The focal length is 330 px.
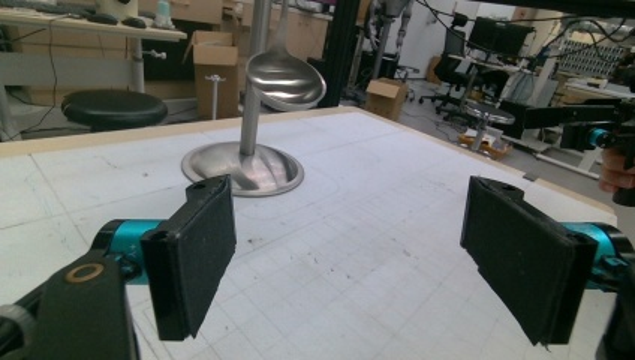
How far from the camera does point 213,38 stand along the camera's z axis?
2.370 m

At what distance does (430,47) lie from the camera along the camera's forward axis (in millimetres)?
4012

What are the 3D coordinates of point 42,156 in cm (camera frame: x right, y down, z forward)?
(-29.6, -2.5, 34.7)

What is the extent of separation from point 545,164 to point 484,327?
3187 mm

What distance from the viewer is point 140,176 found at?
0.348m

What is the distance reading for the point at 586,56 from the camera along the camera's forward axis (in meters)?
3.123

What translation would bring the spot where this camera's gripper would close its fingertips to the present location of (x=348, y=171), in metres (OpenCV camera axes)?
(0.033, -0.019, 0.340)

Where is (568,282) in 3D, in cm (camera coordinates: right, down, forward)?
(4.9, 2.0, 6.3)

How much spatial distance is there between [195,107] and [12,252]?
2.438m

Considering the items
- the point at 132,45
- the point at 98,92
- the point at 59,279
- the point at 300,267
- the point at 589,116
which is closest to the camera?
the point at 59,279

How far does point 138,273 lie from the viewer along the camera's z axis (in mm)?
70

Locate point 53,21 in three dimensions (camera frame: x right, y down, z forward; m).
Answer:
(-0.962, -0.574, 1.173)

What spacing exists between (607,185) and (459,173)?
0.633ft

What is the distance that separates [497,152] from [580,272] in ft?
9.800

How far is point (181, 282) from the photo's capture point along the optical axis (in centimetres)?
6.7

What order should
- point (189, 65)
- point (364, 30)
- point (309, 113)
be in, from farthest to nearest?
point (364, 30) → point (189, 65) → point (309, 113)

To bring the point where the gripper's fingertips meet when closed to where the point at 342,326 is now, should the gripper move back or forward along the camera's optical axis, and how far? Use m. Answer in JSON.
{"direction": "forward", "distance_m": 0.110}

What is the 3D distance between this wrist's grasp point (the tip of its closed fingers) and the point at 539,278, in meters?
0.060

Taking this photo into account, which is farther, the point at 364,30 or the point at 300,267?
the point at 364,30

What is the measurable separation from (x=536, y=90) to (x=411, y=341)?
3.795m

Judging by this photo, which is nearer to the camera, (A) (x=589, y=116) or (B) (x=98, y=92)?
(A) (x=589, y=116)

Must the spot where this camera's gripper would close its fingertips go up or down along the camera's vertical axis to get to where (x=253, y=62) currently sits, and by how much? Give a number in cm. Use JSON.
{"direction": "up", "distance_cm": 12.9}

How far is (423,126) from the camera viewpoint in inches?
127.32

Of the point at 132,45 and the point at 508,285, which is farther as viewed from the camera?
the point at 132,45

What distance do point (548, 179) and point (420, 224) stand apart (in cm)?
269.8

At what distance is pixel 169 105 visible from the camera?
2.401 meters

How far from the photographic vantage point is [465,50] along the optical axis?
352.9 centimetres
